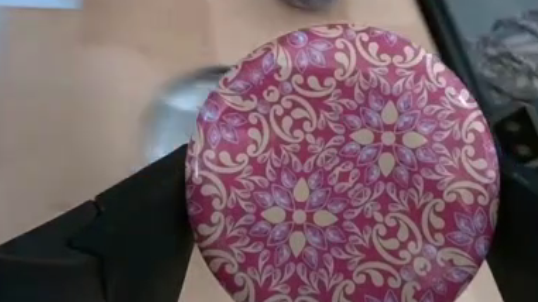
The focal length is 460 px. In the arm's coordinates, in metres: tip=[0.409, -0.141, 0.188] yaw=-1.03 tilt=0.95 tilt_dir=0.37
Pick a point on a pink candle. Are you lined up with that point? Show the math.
Pink candle: pixel (341, 178)
Where the gripper would land if it went straight down: (333, 166)
Gap right in the picture ≈ -0.006 m
Gap up in the picture ≈ -0.012 m
Picture right, in the arm's axes = (cos(yaw), sin(yaw)) = (cos(-1.03), sin(-1.03)) = (0.515, -0.857)
Picture up, in the arm's axes = (-sin(yaw), cos(yaw)) = (0.857, 0.515)
Move = gap right × picture right + gap up × picture up = -0.006 × (0.515, -0.857) + (-0.012) × (0.857, 0.515) = (-0.013, -0.001) m
New position = tip + move = (0.409, -0.141) + (-0.013, -0.001) = (0.396, -0.142) m
Length of the move = √((-0.013)² + (-0.001)²) = 0.013 m
Lined up (within 0.02 m)? 0.013 < 0.02, so yes
